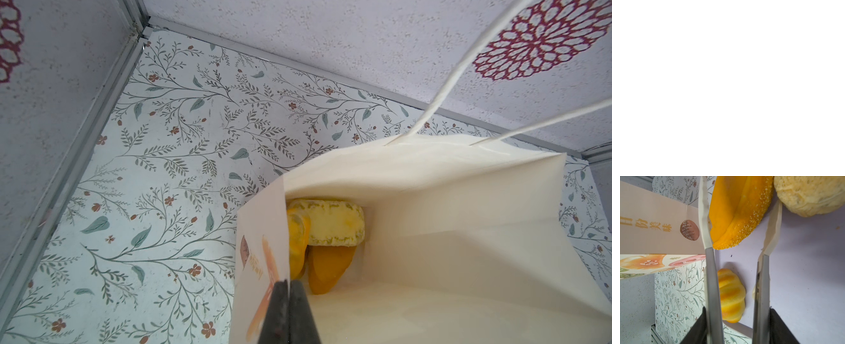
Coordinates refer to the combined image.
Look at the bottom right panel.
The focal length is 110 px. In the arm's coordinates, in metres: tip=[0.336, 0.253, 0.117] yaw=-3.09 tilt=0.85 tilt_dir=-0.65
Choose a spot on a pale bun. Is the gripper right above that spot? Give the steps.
Pale bun: at (824, 183)
Spot straight below the gripper: (739, 315)
Offset right in the picture ≈ 0.057 m
Offset up in the picture ≈ 0.104 m
Picture right, in the arm's axes = (cos(yaw), sin(yaw)) = (cos(-3.09), sin(-3.09)) = (-0.999, -0.052)
Picture up, in the arm's axes = (-sin(yaw), cos(yaw)) = (0.052, -0.999)
Move = offset right · picture right + offset up · picture up = 0.057 · (-0.999, -0.052) + 0.104 · (0.052, -0.999) = (-0.052, -0.107) m
Goal = tip + move = (0.336, 0.253) + (-0.052, -0.107) = (0.284, 0.146) m
Distance to move = √((-0.052)² + (-0.107)²) = 0.119 m
Lined up (within 0.02 m)? 0.119 ≥ 0.02, so no
